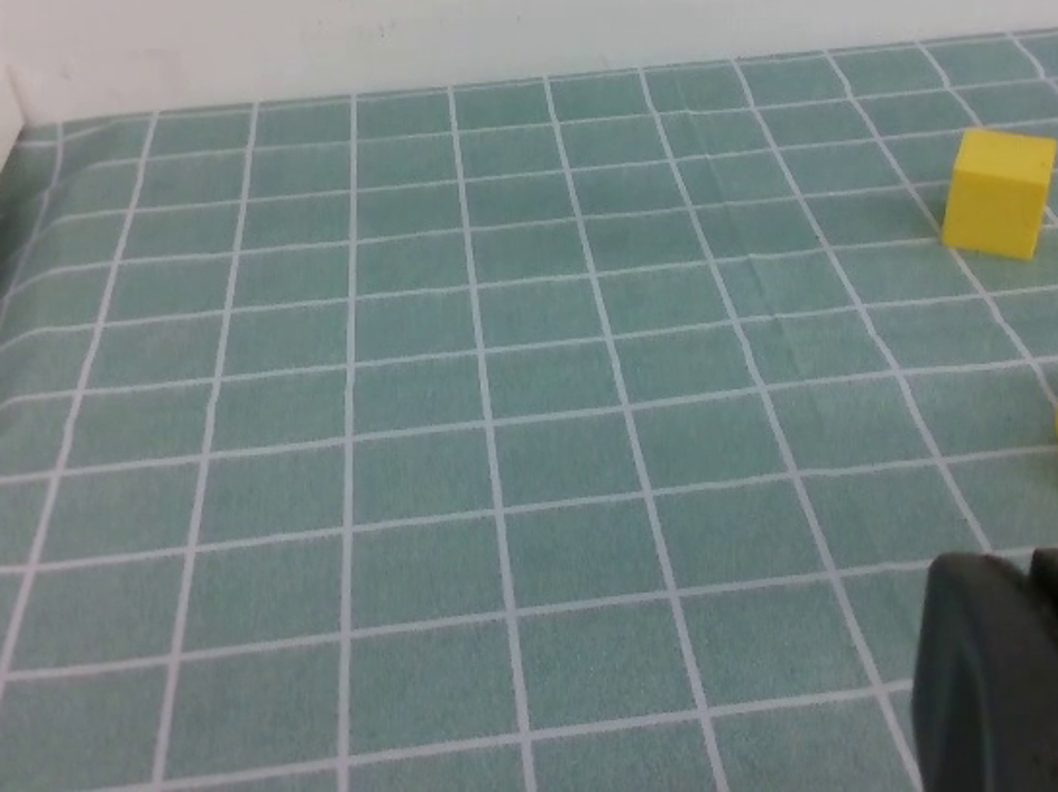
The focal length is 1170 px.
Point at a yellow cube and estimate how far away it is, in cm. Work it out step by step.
Location: (1000, 181)
Edge pixels: (987, 252), (1010, 134)
Apparent size = √((1010 - 987)² + (252 - 134)²) = 120 px
True size ≈ 4.9 cm
Depth = focal length · true size / apparent size = 1170 · 4.9 / 120 = 47.8 cm
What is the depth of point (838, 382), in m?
0.431
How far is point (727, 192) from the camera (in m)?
0.541
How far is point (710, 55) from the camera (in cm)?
64.8
